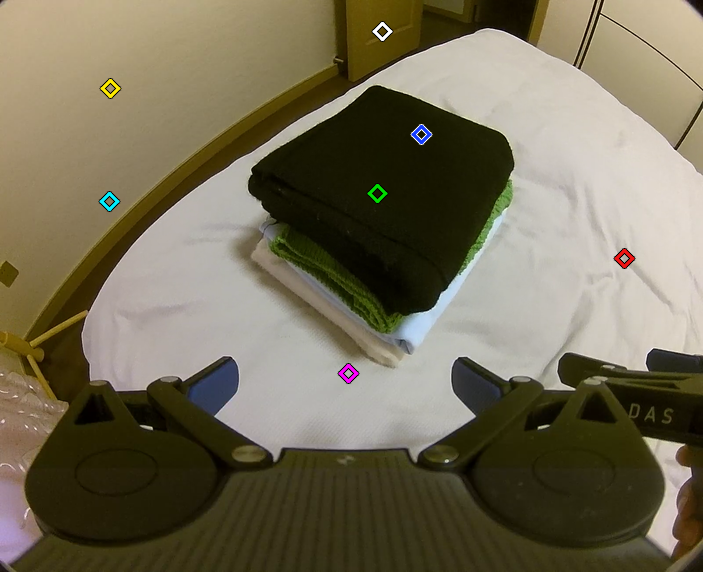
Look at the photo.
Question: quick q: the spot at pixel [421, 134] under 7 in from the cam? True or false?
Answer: false

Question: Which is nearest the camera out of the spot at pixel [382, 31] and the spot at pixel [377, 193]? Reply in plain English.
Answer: Going with the spot at pixel [377, 193].

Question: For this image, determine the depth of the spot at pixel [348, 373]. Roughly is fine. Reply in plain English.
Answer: Estimated at 14 in.

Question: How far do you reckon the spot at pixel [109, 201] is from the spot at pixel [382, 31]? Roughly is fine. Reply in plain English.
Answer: Just about 67 in.

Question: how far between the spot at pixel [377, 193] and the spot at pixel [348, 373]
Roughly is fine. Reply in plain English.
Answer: Approximately 8 in.

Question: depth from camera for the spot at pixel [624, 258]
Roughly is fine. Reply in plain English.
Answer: 17 in.

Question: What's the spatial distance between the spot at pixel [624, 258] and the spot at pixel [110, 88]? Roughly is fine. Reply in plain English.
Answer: Estimated: 60 in.

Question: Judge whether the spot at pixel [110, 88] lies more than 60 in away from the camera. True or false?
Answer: false

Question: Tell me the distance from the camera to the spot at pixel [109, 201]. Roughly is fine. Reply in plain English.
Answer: I'd say 42 in.

